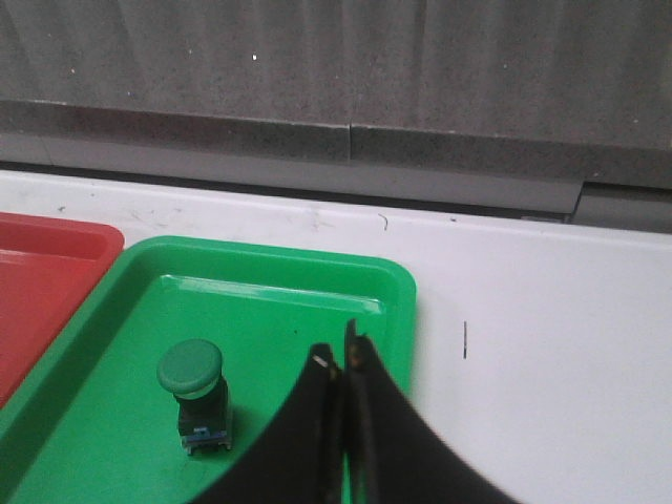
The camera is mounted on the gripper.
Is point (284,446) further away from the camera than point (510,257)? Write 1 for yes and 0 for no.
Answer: 0
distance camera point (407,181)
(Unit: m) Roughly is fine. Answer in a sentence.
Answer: Point (407,181) has a depth from the camera of 0.54m.
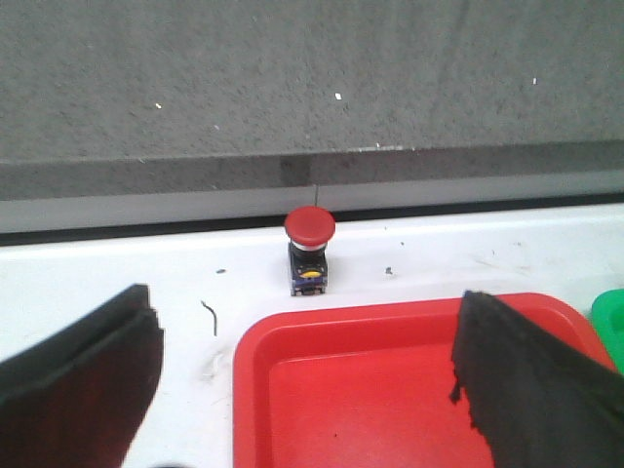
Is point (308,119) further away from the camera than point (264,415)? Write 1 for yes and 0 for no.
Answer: 1
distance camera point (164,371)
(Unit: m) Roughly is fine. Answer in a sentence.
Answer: Point (164,371) has a depth from the camera of 0.35m.
